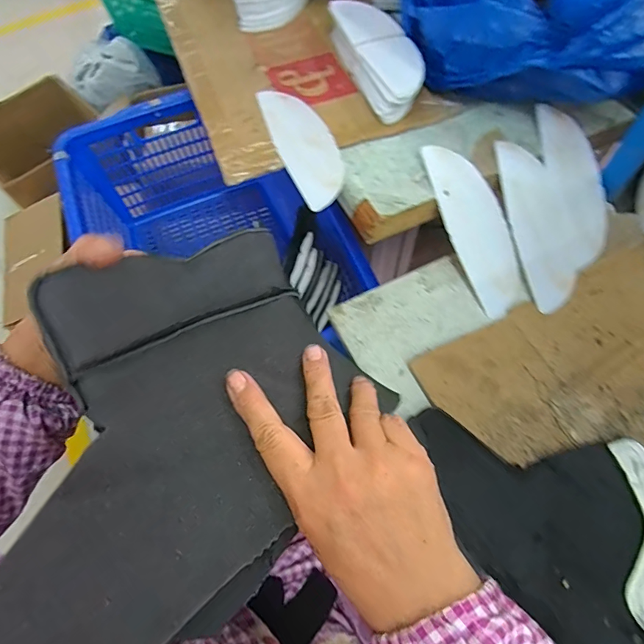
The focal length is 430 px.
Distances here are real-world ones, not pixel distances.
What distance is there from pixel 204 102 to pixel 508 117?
412 millimetres

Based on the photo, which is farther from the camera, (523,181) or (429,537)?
(523,181)

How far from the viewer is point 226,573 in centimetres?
21.1

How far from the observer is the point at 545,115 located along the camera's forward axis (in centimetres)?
54.9

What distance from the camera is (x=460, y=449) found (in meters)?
0.413

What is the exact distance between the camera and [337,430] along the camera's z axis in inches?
9.49

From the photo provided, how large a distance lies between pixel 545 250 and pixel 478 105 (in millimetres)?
216

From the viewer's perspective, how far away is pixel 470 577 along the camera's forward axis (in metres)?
0.221

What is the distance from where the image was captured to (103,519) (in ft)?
0.696

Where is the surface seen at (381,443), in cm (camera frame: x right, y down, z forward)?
(3.3, 6.7, 23.9)

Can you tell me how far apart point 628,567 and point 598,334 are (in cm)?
22.6

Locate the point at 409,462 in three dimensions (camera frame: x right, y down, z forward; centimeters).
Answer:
(4.5, 7.3, 22.6)

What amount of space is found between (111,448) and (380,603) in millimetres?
157

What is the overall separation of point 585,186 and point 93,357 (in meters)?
0.560

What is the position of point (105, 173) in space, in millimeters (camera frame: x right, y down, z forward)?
(-443, -305, 889)

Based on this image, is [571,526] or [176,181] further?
[176,181]

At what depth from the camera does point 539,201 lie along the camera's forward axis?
20.55 inches

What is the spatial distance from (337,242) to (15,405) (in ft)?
1.751

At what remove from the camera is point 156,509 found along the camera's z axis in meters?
0.223

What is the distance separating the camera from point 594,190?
527 mm

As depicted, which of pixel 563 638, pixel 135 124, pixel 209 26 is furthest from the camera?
pixel 135 124

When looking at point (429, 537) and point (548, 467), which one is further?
point (548, 467)

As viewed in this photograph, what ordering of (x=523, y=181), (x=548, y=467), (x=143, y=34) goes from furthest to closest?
(x=143, y=34) > (x=523, y=181) > (x=548, y=467)
